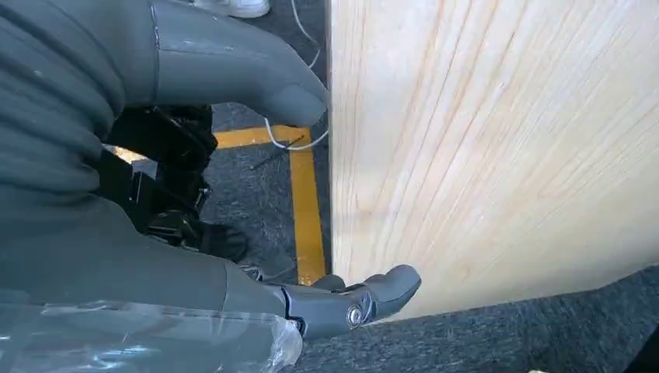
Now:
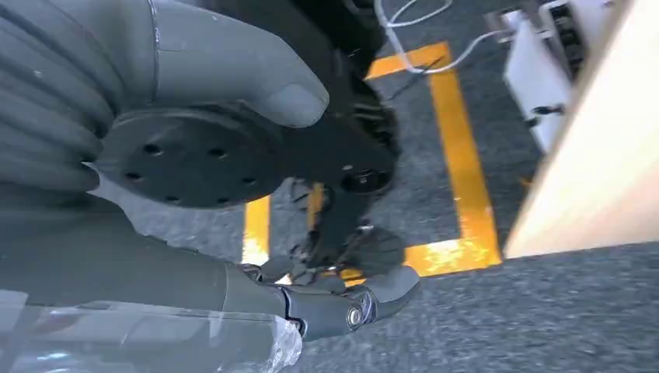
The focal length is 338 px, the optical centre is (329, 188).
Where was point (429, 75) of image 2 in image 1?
[290, 152]
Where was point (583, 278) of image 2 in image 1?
[390, 347]
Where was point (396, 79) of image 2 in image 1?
[260, 150]
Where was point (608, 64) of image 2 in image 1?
[336, 226]
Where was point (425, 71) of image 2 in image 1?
[287, 148]
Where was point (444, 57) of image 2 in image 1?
[304, 136]
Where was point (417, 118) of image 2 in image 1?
[274, 191]
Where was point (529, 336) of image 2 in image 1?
out of view
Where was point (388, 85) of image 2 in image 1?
[252, 154]
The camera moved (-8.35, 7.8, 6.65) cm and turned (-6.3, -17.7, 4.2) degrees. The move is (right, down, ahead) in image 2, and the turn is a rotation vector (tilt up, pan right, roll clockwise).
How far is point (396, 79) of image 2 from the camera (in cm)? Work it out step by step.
Same point in image 1: (260, 150)
Lens distortion: small
Without the rotation = (260, 150) rotated by (6.3, 17.7, -4.2) degrees = (361, 114)
Disparity in x = 361 − 396 = -35 px
Pixels from centre = 361 − 329 = 32 px
Depth = (focal length × move right − pixels from centre × move ahead) / disparity = (338 × (-8.35) − 32 × 6.65) / (-35) = (-2822.3 − 212.8) / (-35) = -3035.1 / (-35) = 86.7 cm
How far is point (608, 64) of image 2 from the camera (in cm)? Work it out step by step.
Same point in image 1: (336, 226)
Lens distortion: small
Without the rotation = (336, 226) rotated by (6.3, 17.7, -4.2) degrees = (446, 185)
Disparity in x = 446 − 608 = -162 px
Pixels from centre = 446 − 329 = 117 px
Depth = (focal length × move right − pixels from centre × move ahead) / disparity = (338 × (-8.35) − 117 × 6.65) / (-162) = (-2822.3 − 778.05) / (-162) = -3600.35 / (-162) = 22.2 cm
